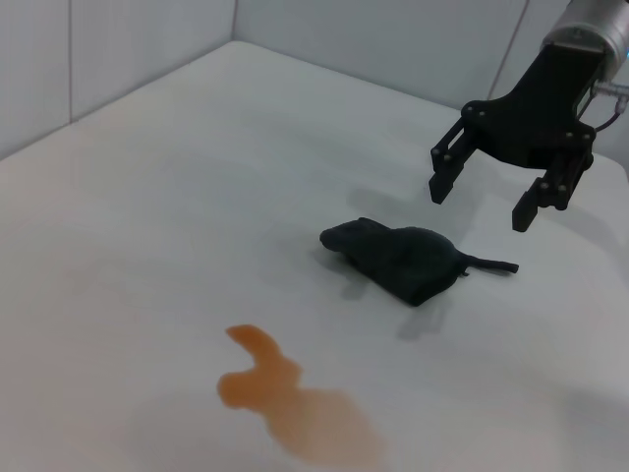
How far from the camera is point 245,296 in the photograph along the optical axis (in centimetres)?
46.3

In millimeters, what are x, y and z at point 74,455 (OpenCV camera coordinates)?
(-127, 118, 328)

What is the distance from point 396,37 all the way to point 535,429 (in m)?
0.63

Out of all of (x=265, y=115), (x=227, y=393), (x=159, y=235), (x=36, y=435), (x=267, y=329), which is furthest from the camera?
(x=265, y=115)

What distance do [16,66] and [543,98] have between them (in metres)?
0.43

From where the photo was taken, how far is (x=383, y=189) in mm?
655

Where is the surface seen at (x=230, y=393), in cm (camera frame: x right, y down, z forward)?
(-5.0, 9.9, 38.3)

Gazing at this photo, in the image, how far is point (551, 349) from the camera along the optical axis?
0.49 m

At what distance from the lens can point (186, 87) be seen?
761mm

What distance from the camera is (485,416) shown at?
41.4 centimetres

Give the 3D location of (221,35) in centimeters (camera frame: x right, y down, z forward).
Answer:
(-13.1, -30.8, 91.5)

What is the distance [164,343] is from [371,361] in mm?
146

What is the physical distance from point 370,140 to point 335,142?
0.05m

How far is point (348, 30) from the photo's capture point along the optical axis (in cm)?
89.4

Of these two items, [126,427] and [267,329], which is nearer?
[126,427]

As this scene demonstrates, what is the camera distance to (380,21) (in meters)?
0.87

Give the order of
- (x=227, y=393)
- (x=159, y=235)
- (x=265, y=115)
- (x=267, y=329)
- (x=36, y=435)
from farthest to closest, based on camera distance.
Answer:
(x=265, y=115) → (x=159, y=235) → (x=267, y=329) → (x=227, y=393) → (x=36, y=435)

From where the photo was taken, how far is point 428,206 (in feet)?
2.12

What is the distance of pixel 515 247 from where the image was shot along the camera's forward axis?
0.62 m

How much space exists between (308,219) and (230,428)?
252mm

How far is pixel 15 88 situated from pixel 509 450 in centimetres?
49.2

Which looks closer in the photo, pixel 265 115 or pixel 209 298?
pixel 209 298
